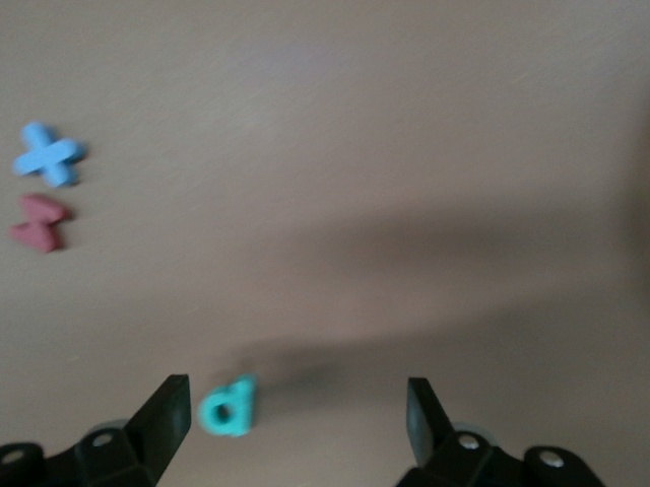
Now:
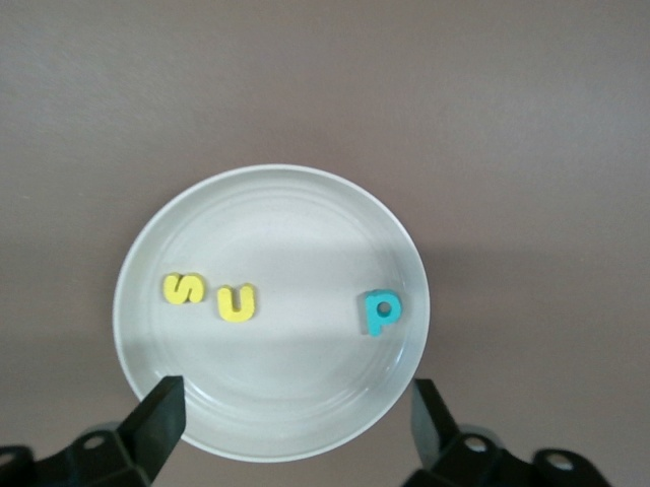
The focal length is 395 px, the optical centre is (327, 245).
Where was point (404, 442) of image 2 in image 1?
out of view
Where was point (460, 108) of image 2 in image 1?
out of view
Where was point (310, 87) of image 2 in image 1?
out of view
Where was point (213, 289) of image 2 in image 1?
out of view
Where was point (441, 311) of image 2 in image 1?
out of view
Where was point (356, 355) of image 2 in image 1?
out of view
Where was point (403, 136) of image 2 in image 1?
out of view
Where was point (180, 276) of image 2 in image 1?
out of view
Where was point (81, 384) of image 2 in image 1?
[606, 324]
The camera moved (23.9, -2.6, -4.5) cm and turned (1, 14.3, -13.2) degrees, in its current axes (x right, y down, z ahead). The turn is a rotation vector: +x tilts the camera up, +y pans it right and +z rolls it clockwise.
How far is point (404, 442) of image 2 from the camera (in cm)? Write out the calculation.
Same point in image 1: out of view, so can't triangulate
Depth by eye ≈ 30.8 cm
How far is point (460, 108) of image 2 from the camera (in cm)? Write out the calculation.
Same point in image 1: out of view, so can't triangulate
Depth by eye ≈ 26.8 cm
